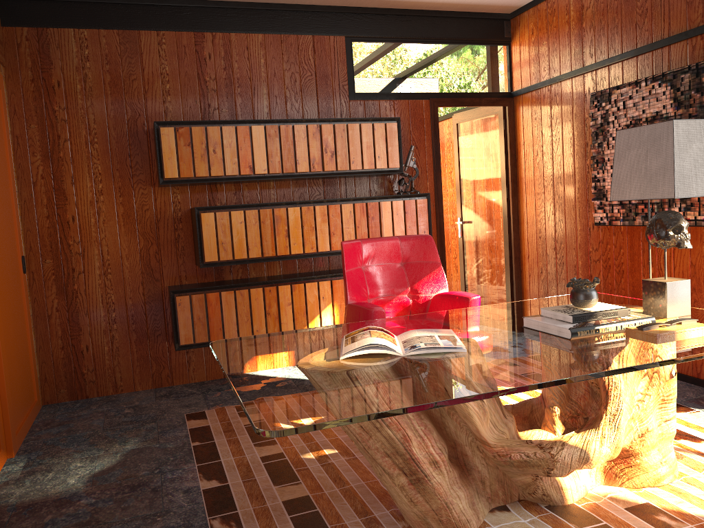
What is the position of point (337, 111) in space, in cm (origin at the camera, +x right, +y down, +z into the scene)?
(-11, -111, 444)

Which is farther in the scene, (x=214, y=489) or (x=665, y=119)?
(x=665, y=119)

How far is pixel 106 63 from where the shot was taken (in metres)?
3.92

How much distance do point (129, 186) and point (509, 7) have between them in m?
3.11

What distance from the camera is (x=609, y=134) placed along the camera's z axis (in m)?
3.86

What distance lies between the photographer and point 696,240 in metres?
3.40

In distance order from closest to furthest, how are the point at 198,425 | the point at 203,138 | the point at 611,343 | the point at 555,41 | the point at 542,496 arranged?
the point at 611,343 → the point at 542,496 → the point at 198,425 → the point at 203,138 → the point at 555,41

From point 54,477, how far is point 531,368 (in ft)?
7.35

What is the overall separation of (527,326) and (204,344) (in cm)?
232

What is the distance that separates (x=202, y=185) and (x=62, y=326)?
1288 millimetres

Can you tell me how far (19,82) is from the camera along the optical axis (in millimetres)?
3770

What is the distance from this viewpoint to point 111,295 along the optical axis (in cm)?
402

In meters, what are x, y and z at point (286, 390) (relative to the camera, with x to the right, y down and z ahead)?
(-0.19, 0.36, 1.72)

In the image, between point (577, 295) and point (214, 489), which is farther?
point (214, 489)

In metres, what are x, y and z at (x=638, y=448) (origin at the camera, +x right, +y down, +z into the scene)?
(1.07, 0.69, 2.28)

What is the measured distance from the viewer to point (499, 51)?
4.86 metres

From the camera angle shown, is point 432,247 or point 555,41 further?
point 555,41

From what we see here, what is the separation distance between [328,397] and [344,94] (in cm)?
323

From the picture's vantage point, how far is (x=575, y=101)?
166 inches

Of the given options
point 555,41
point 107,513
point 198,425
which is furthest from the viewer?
point 555,41

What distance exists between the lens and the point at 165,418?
351 cm

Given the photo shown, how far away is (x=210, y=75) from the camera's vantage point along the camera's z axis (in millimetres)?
4135

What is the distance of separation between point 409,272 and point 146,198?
185 cm
